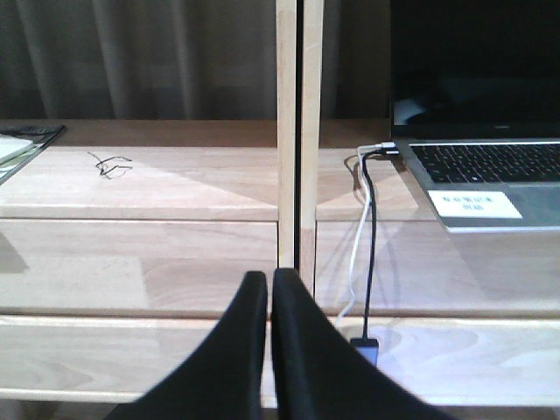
- Could you estimate how far the point at x=36, y=72 is from the camera? Use a full sentence.
- The point at x=36, y=72 is at a depth of 0.819 meters.
- please estimate depth for the point at x=102, y=381
Use a full sentence.
- The depth of the point at x=102, y=381 is 0.627 meters.
- For this image, determine the depth of the point at x=185, y=368. Use a full sentence.
- The point at x=185, y=368 has a depth from the camera of 0.073 meters.
- What's the 3D distance the point at x=185, y=368 to the point at x=479, y=76? Use a full sentence.
- From the point at x=185, y=368 to the point at x=479, y=76 it is 0.647 meters.
- Does the gap between the lens and the point at x=126, y=85 exceed 0.44 meters? True or false?
- True.
- What distance separates the point at x=365, y=67 from the camera? Use a full sentence.
- The point at x=365, y=67 is at a depth of 0.773 meters.
- is the camera less than 1 meter away from the point at x=479, y=76
True or false?
- True.
